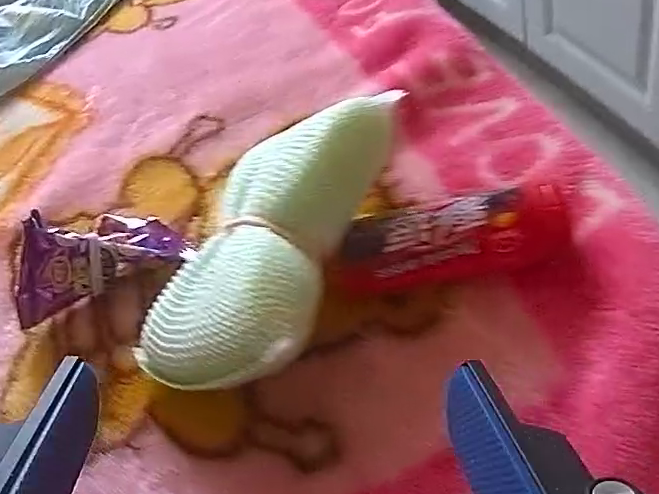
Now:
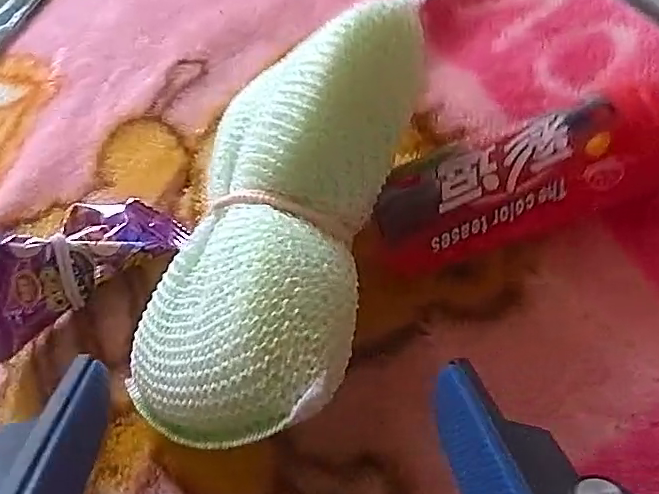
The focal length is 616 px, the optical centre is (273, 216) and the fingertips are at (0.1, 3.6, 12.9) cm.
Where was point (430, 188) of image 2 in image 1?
[379, 235]
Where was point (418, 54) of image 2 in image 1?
[388, 142]
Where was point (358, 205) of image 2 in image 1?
[331, 240]
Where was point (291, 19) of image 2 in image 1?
[296, 98]
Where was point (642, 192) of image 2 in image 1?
[539, 257]
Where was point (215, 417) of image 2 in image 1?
[206, 374]
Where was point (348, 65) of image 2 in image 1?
[338, 140]
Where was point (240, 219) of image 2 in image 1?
[246, 236]
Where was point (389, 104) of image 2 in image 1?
[363, 173]
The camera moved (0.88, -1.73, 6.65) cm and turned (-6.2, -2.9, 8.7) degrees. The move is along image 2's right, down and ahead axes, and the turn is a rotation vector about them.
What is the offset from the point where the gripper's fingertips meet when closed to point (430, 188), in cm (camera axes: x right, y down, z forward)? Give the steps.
In image 1: (379, 235)
Lens distortion: small
Without the rotation = (379, 235) rotated by (6.2, 2.9, -8.7) degrees = (408, 149)
Parallax in y = 149 - 188 = -39 px
Pixels from centre = 149 - 216 = -67 px
Depth = (focal length × move down - pixels from centre × move ahead) / parallax = (616 × (-1.73) - (-67) × 6.65) / (-39) = (-1065.68 - (-445.55)) / (-39) = -620.13 / (-39) = 15.9 cm
Right of the camera = (x - centre x) × depth / focal length = (430 - 273) × 15.9 / 616 = 4.1 cm
Down from the camera = (y - centre y) × depth / focal length = (188 - 216) × 15.9 / 616 = -0.7 cm
Offset = (right, down, depth) - fingertips = (4.1, -0.7, 15.9) - (0.1, 3.6, 12.9) = (4.0, -4.3, 3.0) cm
Between the fingers? no
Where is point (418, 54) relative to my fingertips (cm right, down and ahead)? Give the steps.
In image 1: (388, 142)
Lens distortion: too large to triangulate
Depth ≈ 16.3 cm
Right of the camera ≈ 4.0 cm
Down from the camera ≈ -4.5 cm
Offset = (right, down, depth) - fingertips = (4.0, -4.5, 16.3) - (0.1, 3.6, 12.9) = (3.9, -8.1, 3.4) cm
Between the fingers? no
